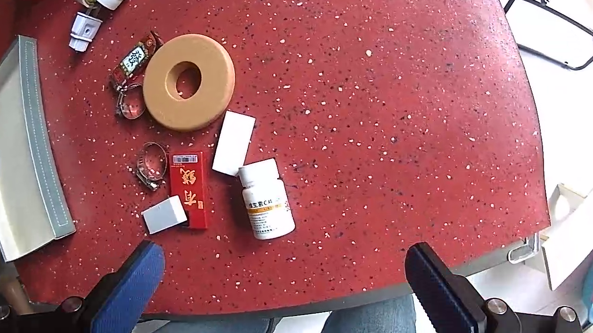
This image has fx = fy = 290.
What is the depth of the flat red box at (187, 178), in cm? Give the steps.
Actual size: about 6.0 cm
Edge pixels: (187, 153), (187, 221)
Apparent size = 221 - 153 = 68 px
Distance = focal length * actual size / apparent size = 290 * 6.0 / 68 = 25.6 cm
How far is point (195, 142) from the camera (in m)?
0.25
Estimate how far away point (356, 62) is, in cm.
22.1
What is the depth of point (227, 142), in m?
0.23
